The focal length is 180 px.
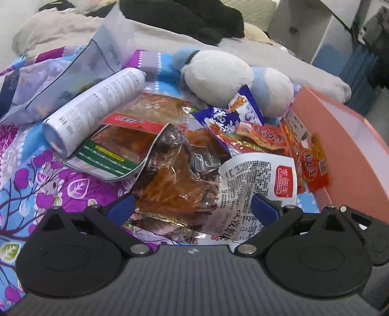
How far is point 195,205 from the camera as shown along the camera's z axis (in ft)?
0.516

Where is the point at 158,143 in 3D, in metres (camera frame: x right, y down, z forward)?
(-0.033, -0.009, 0.167)

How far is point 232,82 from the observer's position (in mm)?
296

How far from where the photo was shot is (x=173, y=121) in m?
0.272

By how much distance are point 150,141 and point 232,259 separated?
0.195 m

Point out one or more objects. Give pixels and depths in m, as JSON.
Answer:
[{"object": "blue packet", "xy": [225, 117], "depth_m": 0.264}, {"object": "white printed packet", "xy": [257, 175], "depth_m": 0.167}, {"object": "white spray can", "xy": [97, 107], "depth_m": 0.218}, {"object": "plastic bag", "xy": [61, 80], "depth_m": 0.179}, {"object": "red-and-green packet", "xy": [121, 145], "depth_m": 0.220}, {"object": "open salmon box", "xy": [339, 136], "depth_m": 0.209}]

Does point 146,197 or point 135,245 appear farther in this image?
point 146,197

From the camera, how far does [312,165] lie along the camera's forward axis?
261 millimetres

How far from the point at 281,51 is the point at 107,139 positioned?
0.996 m

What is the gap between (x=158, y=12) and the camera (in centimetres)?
45.9

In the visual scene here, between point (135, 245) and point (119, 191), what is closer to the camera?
point (135, 245)

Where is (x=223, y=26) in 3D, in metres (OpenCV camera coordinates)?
(0.128, -0.558, 0.661)

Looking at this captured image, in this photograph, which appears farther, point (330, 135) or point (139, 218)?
point (330, 135)

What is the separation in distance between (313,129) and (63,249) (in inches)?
13.65

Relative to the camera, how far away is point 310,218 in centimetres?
7.9

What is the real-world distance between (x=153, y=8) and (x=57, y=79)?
0.474 meters

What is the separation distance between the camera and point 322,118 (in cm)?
24.6

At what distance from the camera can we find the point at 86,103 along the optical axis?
0.204m
